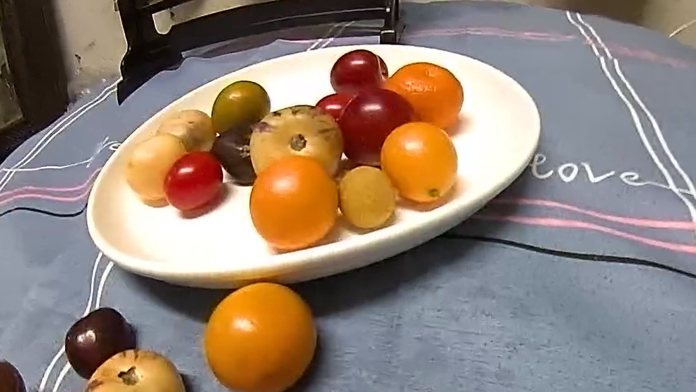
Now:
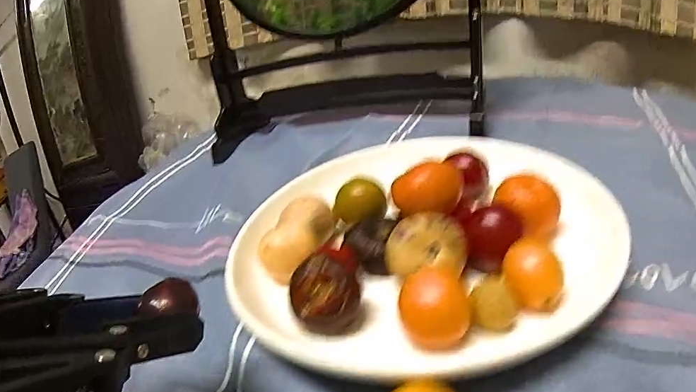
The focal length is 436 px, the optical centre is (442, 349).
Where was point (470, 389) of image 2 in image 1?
[331, 294]
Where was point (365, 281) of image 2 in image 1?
[232, 185]
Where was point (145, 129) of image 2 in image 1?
[71, 87]
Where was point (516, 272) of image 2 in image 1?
[395, 158]
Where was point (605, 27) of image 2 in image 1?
out of view
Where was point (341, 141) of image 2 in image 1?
[244, 65]
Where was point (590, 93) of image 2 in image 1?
[519, 12]
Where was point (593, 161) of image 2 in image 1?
[512, 68]
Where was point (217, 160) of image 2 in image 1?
[122, 99]
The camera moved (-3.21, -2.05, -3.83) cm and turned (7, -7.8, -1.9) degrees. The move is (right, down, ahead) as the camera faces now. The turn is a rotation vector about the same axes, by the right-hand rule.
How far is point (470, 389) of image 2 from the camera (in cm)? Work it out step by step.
Match in image 1: (331, 294)
Lens distortion: small
Without the rotation = (331, 294) rotated by (-7, 7.8, 1.9) degrees = (394, 346)
Shift in x = 394 - 470 = -76 px
Pixels from centre = 394 - 442 = -48 px
Depth = (focal length × move right - pixels from centre × move ahead) / shift = (436 × (-3.21) - (-48) × (-3.83)) / (-76) = (-1399.56 - 183.84) / (-76) = -1583.4 / (-76) = 20.8 cm
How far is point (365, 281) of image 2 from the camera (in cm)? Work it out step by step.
Match in image 1: (232, 185)
Lens distortion: too large to triangulate
Depth by eye ≈ 26.6 cm
